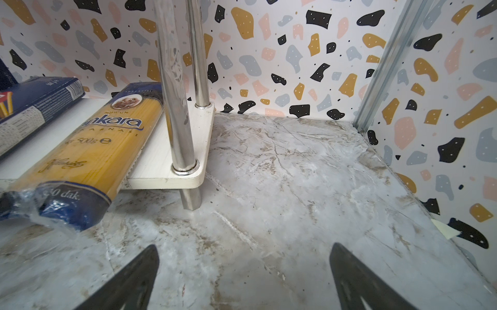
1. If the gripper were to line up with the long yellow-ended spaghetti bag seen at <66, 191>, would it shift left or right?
left
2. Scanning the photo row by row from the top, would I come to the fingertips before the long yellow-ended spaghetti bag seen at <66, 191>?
no
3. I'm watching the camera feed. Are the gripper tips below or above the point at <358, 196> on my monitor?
below
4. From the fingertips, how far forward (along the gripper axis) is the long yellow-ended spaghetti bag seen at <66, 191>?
42 mm
